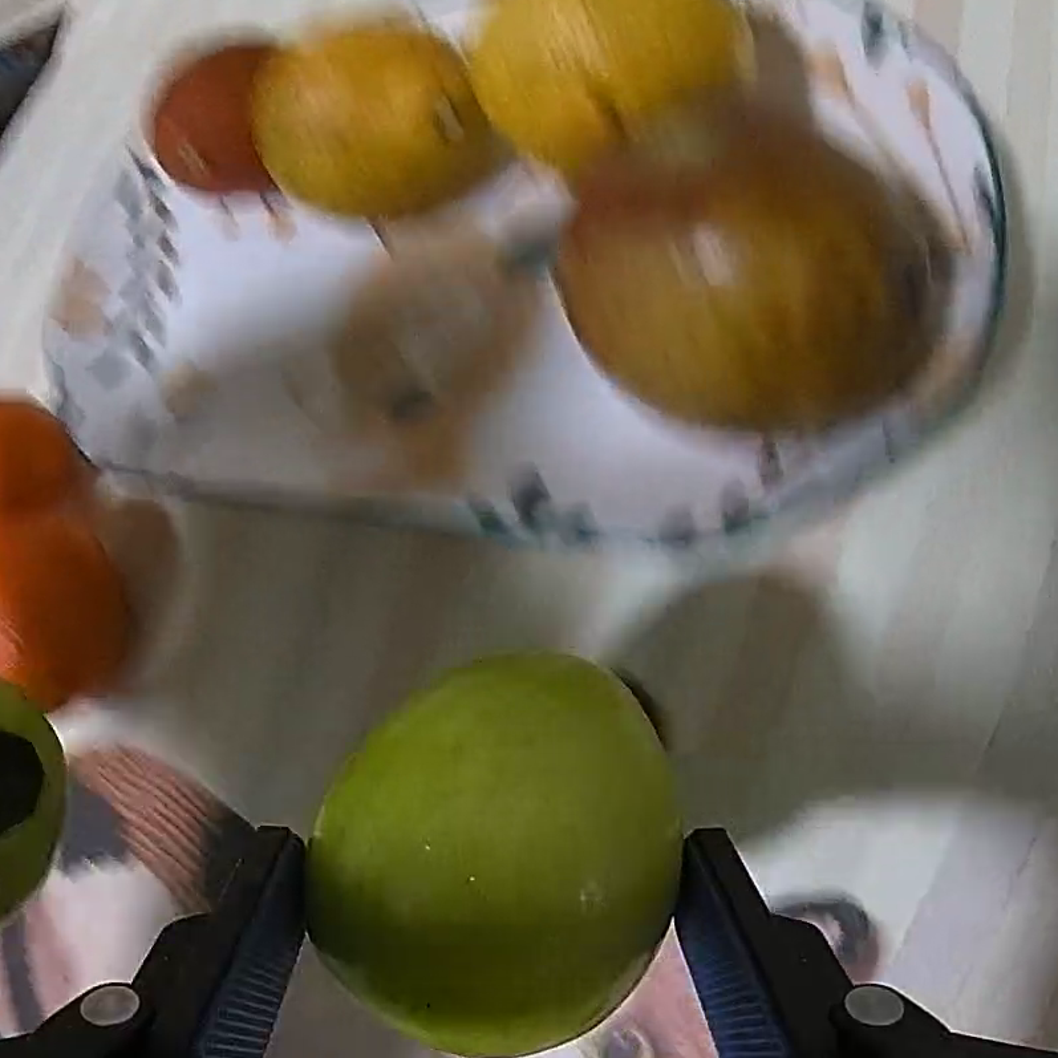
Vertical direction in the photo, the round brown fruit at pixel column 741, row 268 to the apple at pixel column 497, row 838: down.
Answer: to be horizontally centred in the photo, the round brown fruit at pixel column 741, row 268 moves left.
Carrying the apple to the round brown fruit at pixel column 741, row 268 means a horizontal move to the right in the frame.
